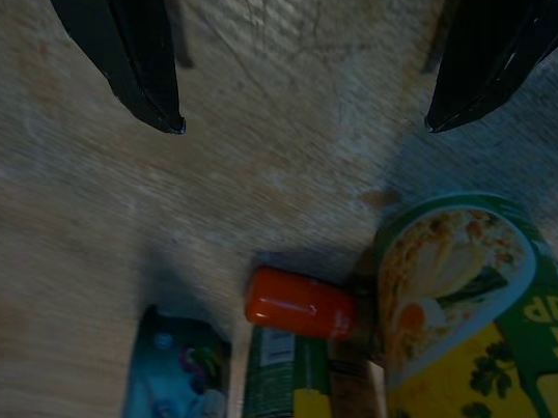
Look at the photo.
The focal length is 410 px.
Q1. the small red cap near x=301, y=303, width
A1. Something like 2.8cm.

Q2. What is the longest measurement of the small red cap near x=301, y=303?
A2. Maybe 5.7cm.

